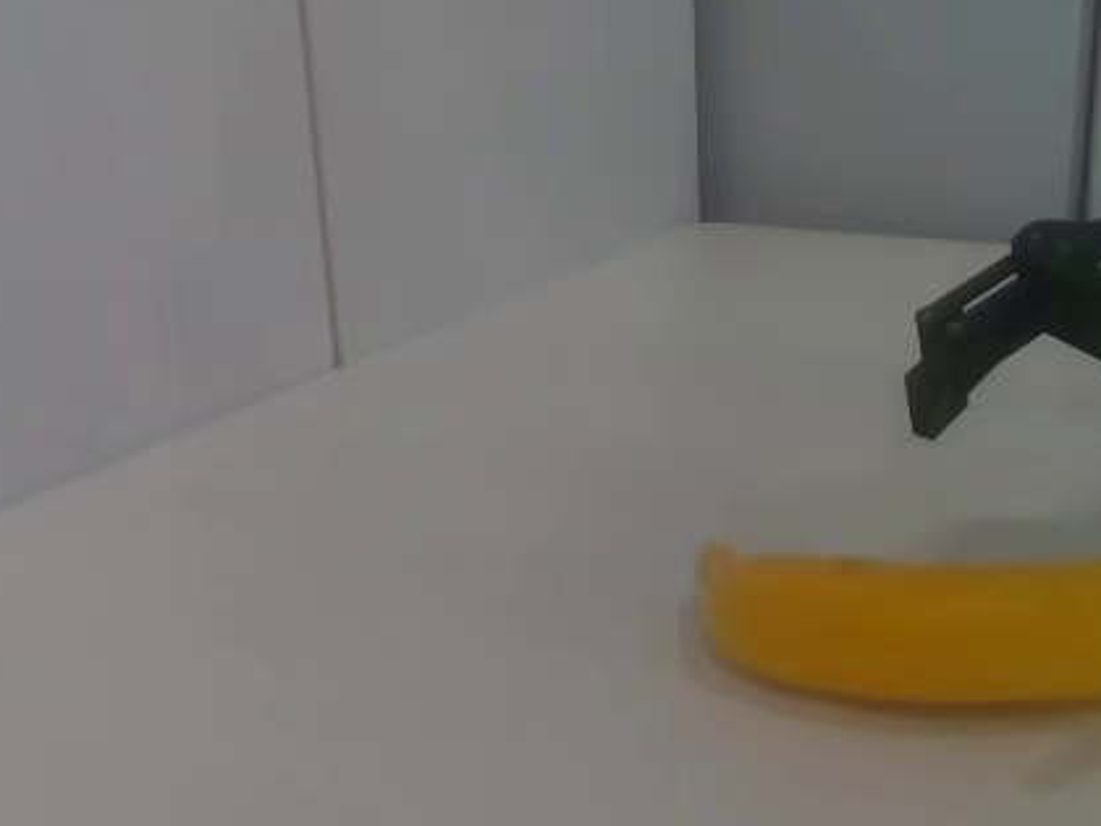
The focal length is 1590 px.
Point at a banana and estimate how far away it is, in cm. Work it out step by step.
Position in the image: (1026, 633)
Edge pixels: (1038, 565), (1038, 704)
Size in pixels = 704 - 565 = 139 px
True size: about 3.7 cm
Distance from the camera = focal length * true size / size in pixels = 1590 * 3.7 / 139 = 42.3 cm
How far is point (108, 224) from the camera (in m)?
0.60
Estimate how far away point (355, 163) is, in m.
0.72
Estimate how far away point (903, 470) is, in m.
0.59
